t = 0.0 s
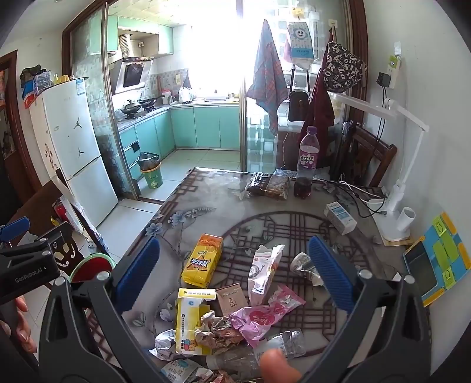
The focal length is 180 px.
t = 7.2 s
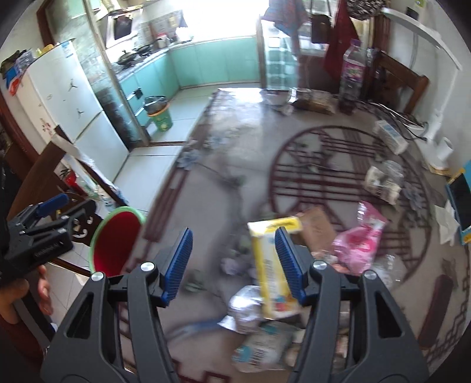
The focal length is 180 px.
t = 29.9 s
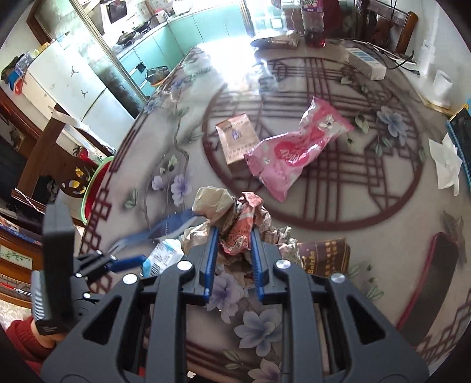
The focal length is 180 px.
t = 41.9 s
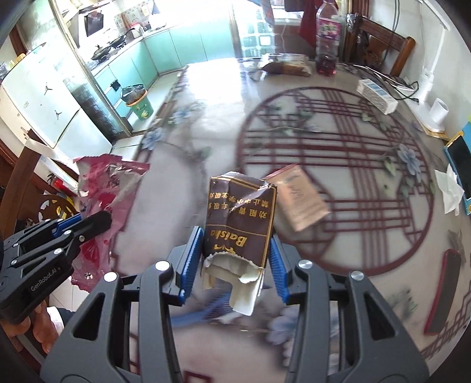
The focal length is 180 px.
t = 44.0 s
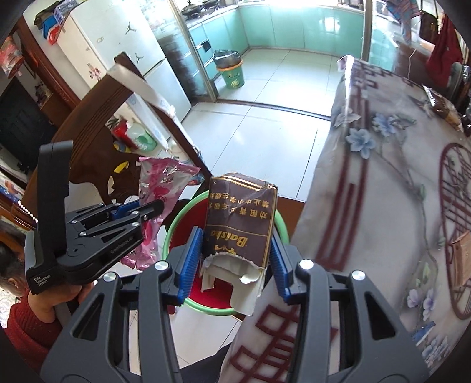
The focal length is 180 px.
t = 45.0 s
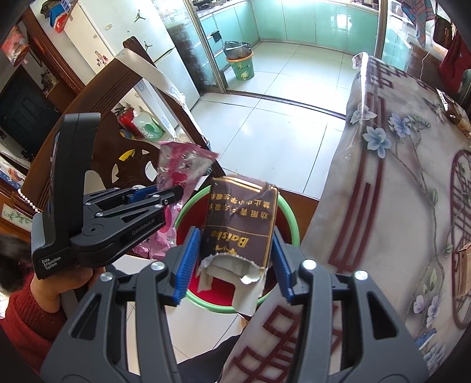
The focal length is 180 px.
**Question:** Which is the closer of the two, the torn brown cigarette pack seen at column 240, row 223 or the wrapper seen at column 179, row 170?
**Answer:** torn brown cigarette pack

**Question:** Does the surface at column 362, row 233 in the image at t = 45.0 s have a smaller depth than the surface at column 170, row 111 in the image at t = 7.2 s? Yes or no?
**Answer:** yes

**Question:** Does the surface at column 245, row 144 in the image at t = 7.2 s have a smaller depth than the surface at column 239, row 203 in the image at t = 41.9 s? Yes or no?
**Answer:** no

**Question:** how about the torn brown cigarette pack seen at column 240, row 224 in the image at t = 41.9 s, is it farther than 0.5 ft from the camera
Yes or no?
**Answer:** no

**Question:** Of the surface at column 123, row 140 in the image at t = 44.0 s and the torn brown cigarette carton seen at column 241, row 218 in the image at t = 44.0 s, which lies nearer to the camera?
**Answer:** torn brown cigarette carton seen at column 241, row 218 in the image at t = 44.0 s

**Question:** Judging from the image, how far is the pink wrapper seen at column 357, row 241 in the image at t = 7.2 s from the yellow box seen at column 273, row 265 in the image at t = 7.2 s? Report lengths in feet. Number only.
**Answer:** 0.5

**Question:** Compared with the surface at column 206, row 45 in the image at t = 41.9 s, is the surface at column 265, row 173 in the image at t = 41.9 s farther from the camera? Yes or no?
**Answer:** no

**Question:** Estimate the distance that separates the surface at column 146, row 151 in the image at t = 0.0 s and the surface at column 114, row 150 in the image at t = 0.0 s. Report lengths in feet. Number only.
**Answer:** 2.3

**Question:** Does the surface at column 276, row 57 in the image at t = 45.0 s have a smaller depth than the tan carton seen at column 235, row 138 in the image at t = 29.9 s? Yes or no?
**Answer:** no

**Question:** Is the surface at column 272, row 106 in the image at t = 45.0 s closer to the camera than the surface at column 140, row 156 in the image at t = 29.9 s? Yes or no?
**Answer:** no

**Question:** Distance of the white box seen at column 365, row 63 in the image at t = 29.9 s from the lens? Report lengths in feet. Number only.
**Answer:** 0.9

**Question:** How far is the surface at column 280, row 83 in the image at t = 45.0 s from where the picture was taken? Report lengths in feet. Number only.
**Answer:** 4.8

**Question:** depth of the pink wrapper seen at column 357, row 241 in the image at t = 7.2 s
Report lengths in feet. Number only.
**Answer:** 0.7

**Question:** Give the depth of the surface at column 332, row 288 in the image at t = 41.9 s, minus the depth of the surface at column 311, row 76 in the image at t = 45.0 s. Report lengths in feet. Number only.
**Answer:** -4.5

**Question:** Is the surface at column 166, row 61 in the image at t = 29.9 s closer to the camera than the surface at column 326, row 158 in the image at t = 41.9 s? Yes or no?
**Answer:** no

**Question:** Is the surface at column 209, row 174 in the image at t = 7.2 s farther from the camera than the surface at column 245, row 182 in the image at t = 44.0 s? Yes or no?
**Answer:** yes

